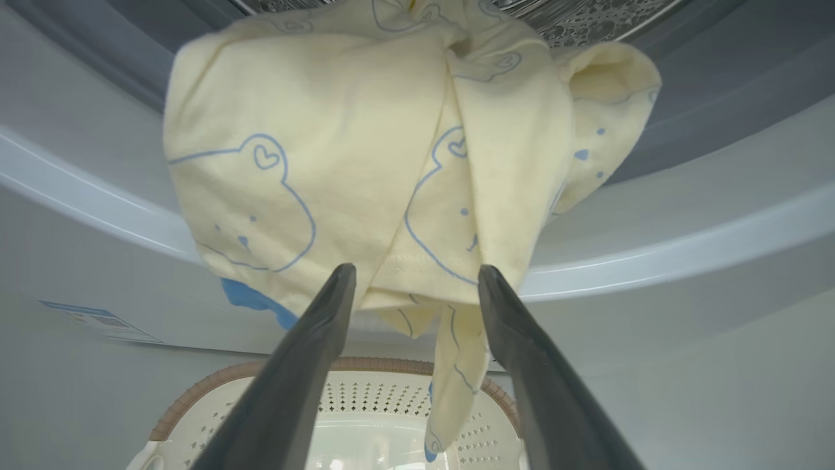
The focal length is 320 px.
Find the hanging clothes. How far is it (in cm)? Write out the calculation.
Pixel: (365, 170)
Opposite edges: (188, 43), (532, 252)
Span in the image = √((532 − 188)² + (252 − 43)²) = 403 px
Actual span ≈ 15.0 cm
Depth = focal length × actual span / span in the image = 320 × 15.0 / 403 = 11.9 cm
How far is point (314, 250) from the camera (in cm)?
14.0
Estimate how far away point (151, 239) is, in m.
0.172
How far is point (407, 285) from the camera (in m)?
0.148
